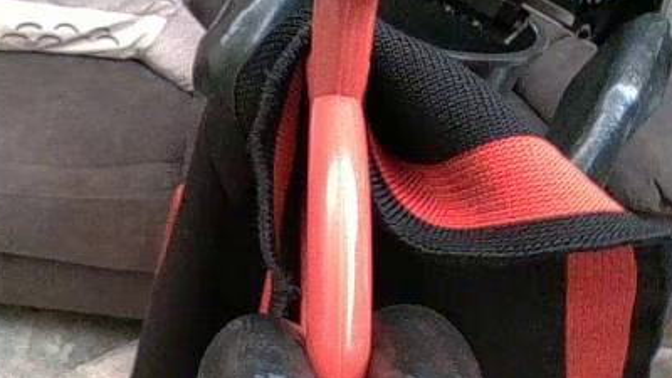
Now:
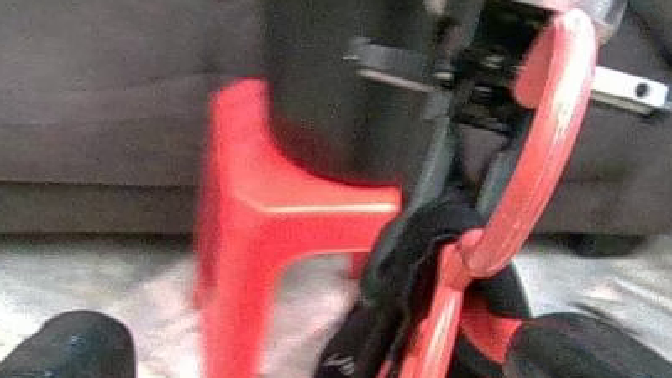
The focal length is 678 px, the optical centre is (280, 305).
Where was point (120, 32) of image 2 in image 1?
[90, 113]
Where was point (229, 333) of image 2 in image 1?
out of view
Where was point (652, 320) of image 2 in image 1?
out of view
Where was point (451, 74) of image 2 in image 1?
moved
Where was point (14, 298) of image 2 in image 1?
out of view
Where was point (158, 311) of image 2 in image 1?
out of view
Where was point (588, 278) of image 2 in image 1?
out of view
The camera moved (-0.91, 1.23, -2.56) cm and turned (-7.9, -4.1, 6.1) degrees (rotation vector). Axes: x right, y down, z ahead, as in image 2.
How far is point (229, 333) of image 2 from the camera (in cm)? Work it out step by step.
Same point in image 1: out of view, so can't triangulate
Depth ≈ 83.2 cm
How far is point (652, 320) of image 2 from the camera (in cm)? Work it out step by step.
Same point in image 1: out of view, so can't triangulate
Depth ≈ 117.2 cm
